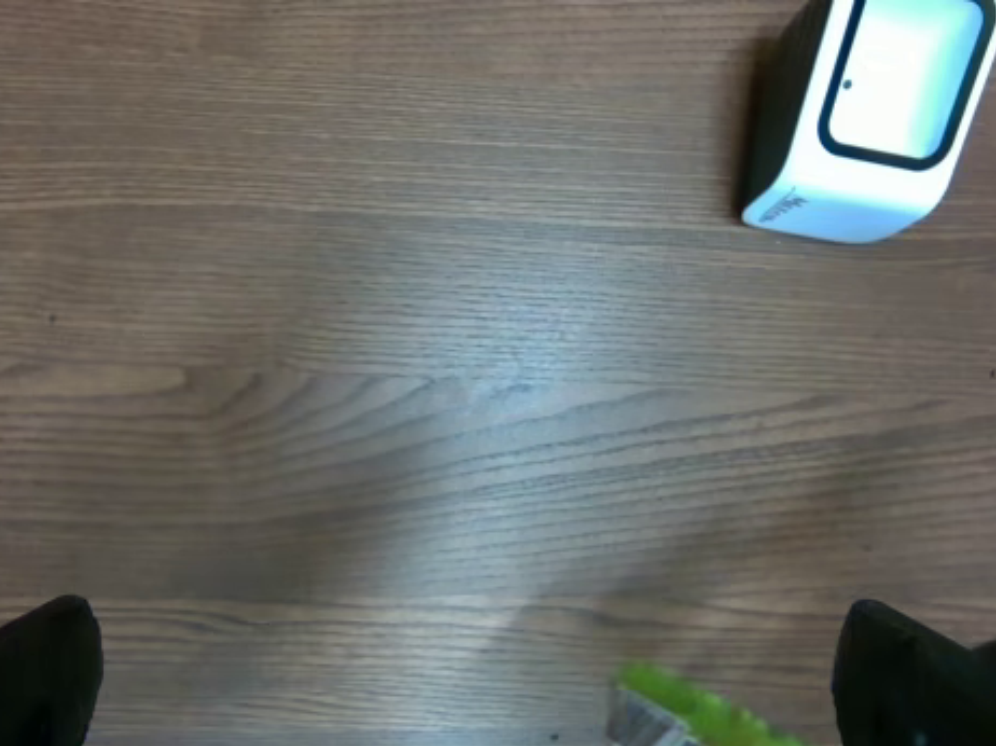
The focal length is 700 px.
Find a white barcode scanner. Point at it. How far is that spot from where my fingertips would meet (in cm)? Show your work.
Where the fingertips would meet: at (452, 638), depth ≈ 9.5 cm
White barcode scanner: at (878, 72), depth ≈ 33.9 cm
Ahead = object depth − fingertip depth = 33.9 − 9.5 = 24.4 cm
Right of the fingertips ≈ 20.6 cm
Down from the fingertips ≈ -18.9 cm
Straight-line distance = √(ahead² + right² + down²) = √(24.4² + 20.6² + (-18.9)²) = 37.1 cm
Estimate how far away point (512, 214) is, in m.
0.397
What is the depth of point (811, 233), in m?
0.406
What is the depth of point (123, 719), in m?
0.365
